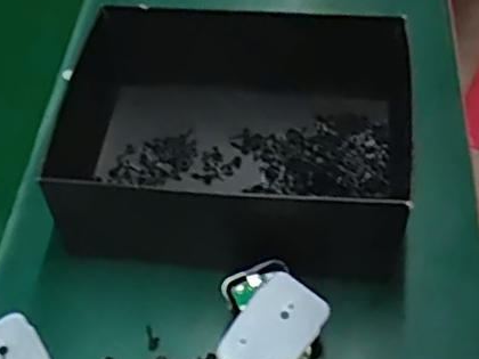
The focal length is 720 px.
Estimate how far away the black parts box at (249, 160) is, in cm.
52.3
